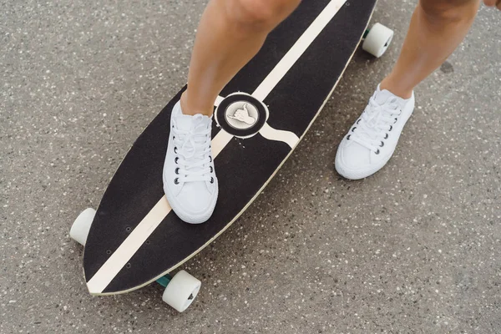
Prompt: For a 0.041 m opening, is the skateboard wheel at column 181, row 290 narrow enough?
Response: No

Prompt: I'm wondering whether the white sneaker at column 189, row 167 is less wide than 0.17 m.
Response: Yes

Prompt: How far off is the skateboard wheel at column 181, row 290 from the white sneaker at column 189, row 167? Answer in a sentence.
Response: In the real scene, the white sneaker at column 189, row 167 and the skateboard wheel at column 181, row 290 are separated by 0.21 m, point to point.

